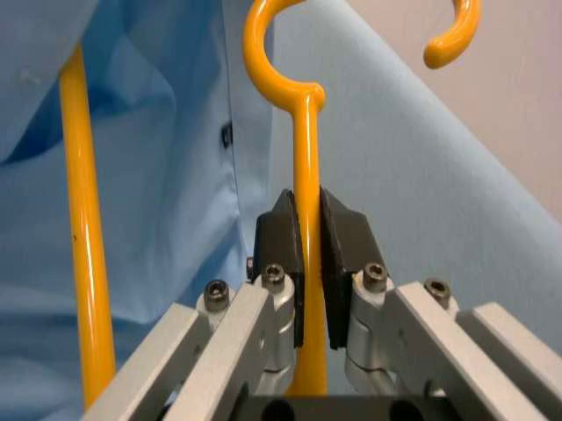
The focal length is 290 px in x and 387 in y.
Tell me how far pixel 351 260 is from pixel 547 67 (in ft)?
1.68

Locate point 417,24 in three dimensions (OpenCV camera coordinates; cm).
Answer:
(24.5, -24.9, 49.6)

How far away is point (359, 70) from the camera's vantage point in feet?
1.48

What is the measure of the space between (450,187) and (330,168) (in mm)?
170

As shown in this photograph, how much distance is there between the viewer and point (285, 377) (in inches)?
3.59

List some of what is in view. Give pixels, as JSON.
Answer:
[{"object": "shirt", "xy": [166, 122]}]

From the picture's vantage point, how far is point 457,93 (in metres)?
0.47

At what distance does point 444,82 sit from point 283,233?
49.6cm

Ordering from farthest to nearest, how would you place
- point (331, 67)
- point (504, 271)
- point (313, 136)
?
point (331, 67), point (504, 271), point (313, 136)

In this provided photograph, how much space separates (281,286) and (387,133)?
38.6 centimetres

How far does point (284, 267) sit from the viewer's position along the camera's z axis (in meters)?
0.09

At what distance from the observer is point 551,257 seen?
328 mm

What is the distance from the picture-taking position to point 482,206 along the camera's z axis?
0.36 metres

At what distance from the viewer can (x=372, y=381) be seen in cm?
8.8

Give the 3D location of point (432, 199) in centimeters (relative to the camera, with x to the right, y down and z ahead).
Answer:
(20.8, -1.3, 38.2)

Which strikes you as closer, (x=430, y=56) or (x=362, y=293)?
(x=362, y=293)

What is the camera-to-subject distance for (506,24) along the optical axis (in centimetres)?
43.0

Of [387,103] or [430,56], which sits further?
[387,103]
